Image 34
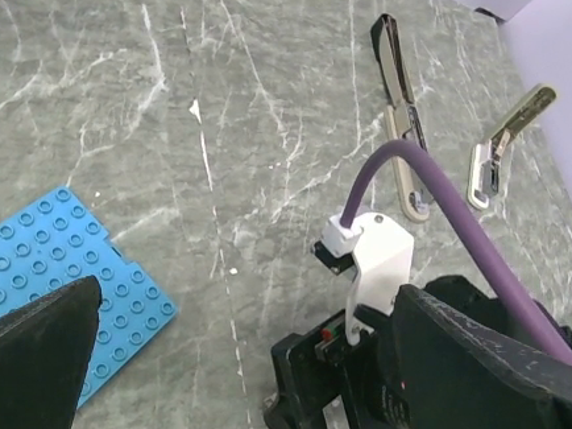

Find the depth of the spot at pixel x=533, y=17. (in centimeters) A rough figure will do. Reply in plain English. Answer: Maybe 91 centimeters.
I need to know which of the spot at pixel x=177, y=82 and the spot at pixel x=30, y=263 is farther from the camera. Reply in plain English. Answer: The spot at pixel x=177, y=82 is more distant.
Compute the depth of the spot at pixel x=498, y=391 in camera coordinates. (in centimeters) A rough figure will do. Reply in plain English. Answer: Somewhere near 8 centimeters.
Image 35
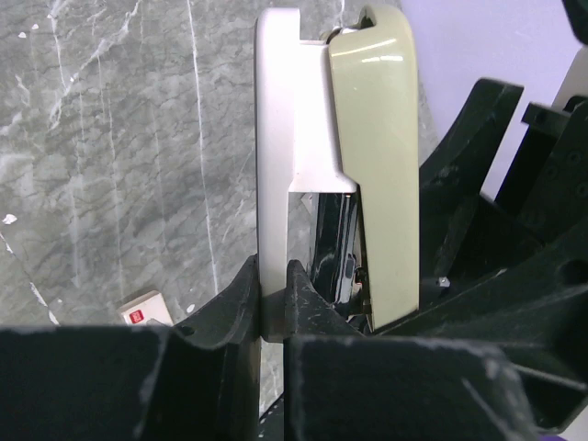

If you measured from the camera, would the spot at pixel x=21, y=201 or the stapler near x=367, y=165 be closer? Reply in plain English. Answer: It looks like the stapler near x=367, y=165 is nearer.
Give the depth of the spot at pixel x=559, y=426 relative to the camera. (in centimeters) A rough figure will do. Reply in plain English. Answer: Its depth is about 12 centimeters.
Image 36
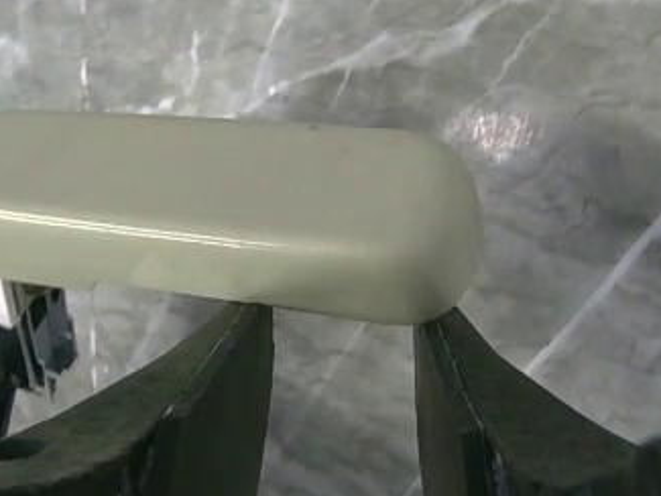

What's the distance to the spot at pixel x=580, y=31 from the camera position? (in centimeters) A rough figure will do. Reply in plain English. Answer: About 16 centimeters.
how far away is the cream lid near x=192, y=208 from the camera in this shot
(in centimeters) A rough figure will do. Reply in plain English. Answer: The cream lid near x=192, y=208 sits about 13 centimeters away.
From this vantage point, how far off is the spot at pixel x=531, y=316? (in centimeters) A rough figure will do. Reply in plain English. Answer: Approximately 19 centimeters.
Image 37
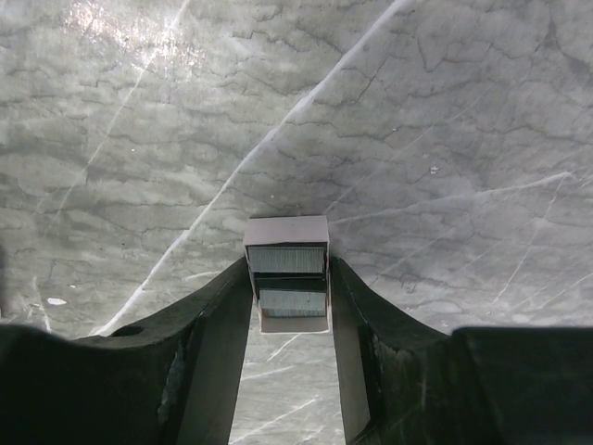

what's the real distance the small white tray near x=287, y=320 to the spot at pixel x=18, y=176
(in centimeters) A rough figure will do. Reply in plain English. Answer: Roughly 11 centimeters.
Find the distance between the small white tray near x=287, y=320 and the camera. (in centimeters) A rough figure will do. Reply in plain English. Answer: Its depth is about 15 centimeters.
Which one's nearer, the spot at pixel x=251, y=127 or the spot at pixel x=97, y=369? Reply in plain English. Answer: the spot at pixel x=97, y=369
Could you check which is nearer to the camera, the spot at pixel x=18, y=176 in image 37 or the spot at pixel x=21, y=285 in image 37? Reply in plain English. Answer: The spot at pixel x=18, y=176 in image 37 is closest.
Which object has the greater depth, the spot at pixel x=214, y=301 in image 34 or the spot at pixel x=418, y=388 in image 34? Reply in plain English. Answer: It would be the spot at pixel x=214, y=301 in image 34.
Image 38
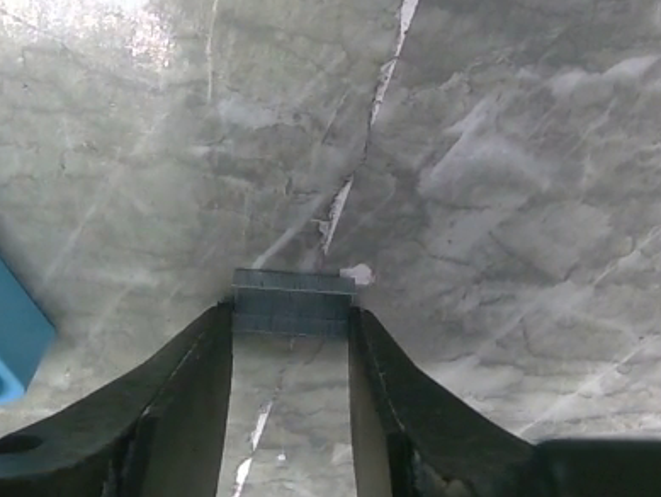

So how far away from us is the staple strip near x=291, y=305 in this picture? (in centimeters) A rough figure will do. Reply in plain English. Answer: Close to 15 centimeters.
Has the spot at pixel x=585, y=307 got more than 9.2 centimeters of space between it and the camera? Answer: Yes
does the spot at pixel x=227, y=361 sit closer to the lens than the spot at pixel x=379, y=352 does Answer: No
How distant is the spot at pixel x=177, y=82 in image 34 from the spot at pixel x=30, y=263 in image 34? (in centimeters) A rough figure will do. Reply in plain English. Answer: I get 23 centimeters.
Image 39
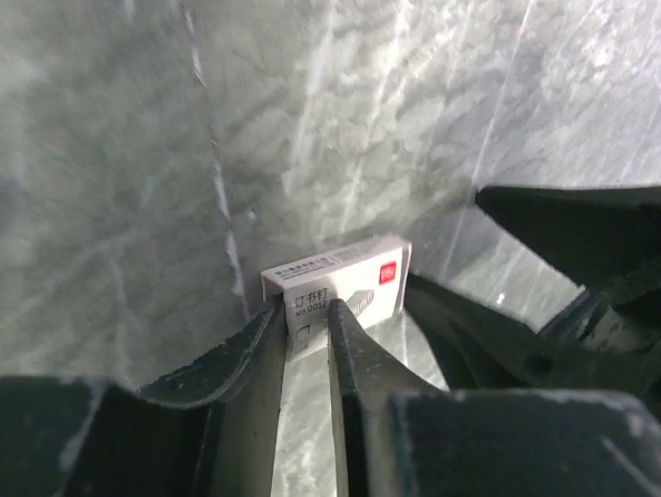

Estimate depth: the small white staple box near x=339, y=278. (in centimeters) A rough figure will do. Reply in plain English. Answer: The camera is 15 centimeters from the small white staple box near x=339, y=278.
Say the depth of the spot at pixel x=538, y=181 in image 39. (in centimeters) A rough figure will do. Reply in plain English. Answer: It's 25 centimeters away.
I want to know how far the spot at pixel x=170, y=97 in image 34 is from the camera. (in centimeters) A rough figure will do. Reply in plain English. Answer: It's roughly 48 centimeters from the lens.
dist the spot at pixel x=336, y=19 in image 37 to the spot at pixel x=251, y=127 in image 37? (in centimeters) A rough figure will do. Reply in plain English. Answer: Roughly 4 centimeters.
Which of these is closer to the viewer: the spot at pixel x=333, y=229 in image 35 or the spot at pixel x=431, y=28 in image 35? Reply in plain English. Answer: Going with the spot at pixel x=333, y=229 in image 35.
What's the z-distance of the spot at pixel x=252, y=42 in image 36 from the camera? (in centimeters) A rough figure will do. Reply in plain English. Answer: Roughly 21 centimeters.
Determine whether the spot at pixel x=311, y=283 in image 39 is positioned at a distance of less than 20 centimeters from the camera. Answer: Yes
